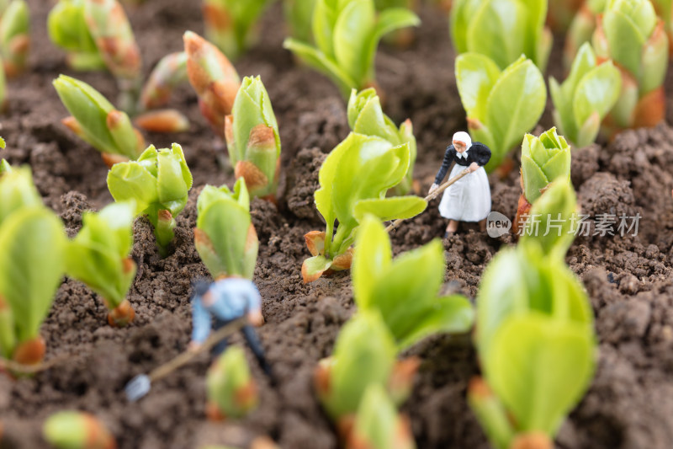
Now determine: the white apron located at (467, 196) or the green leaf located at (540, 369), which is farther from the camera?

the white apron

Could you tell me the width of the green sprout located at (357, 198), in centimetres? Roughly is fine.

about 2 cm

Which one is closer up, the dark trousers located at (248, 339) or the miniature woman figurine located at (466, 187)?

the dark trousers

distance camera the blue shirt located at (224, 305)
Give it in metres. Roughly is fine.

about 0.17 m

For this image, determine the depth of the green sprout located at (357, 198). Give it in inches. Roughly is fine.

about 8 in

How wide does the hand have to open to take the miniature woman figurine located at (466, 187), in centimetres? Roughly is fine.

about 1 cm

